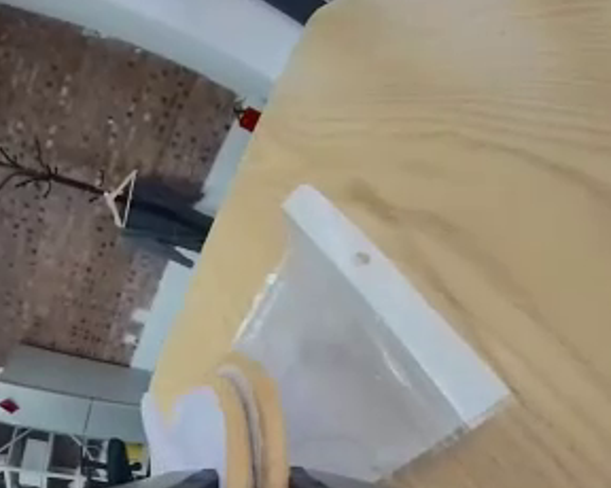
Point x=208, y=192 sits 2440 mm from the camera.
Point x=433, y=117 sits 160 mm from the camera.
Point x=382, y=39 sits 226 mm from the camera.
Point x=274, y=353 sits 193 mm from the camera.
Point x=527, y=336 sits 90 mm from the camera.
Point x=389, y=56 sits 212 mm from the camera.
